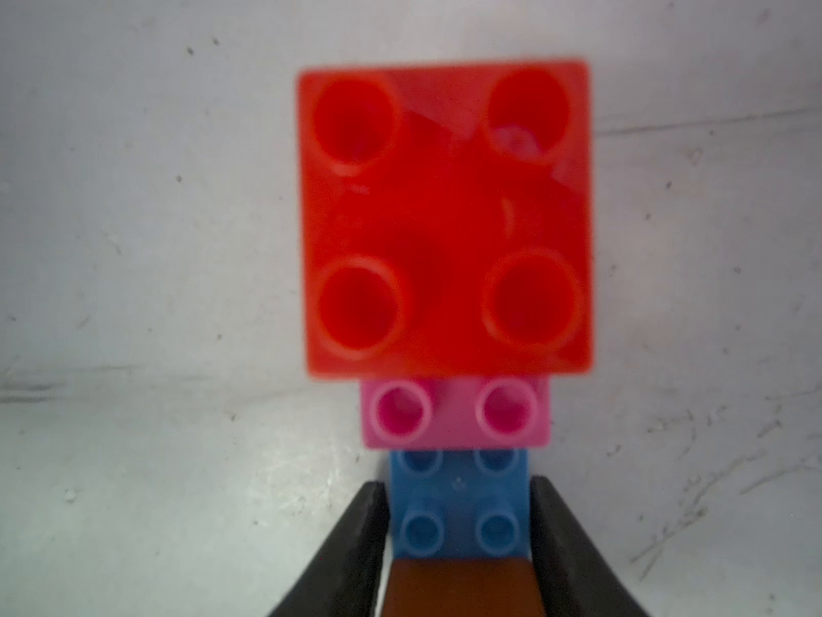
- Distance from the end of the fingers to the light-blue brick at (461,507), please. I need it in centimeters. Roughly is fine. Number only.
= 2
